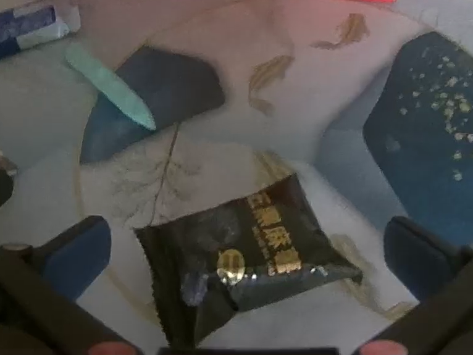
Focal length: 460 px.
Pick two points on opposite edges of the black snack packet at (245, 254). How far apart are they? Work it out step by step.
Physical size ≈ 4.0 cm
Opposite edges: (226, 202), (264, 305)
Size in pixels = sqrt((264 - 226)^2 + (305 - 202)^2) = 110 px
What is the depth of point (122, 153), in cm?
22.0
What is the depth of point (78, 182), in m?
0.208
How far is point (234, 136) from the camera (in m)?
0.228
